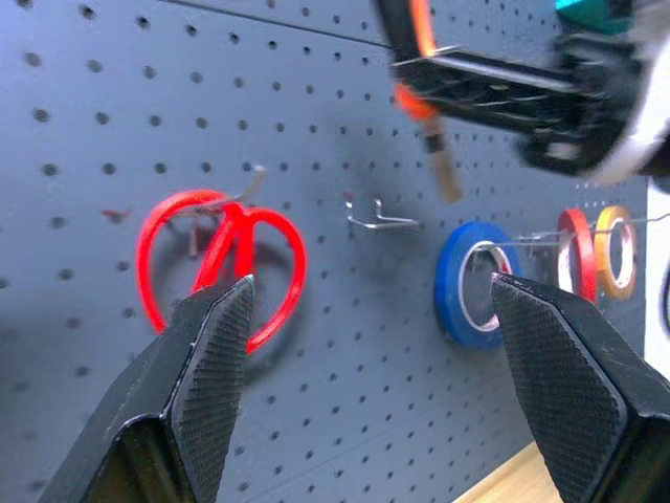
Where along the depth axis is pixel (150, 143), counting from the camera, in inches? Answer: 8.5 in.
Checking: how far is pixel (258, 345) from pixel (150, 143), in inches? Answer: 4.9 in.
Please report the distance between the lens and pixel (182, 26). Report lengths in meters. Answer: 0.222 m.
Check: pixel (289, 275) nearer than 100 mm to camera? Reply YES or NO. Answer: NO.
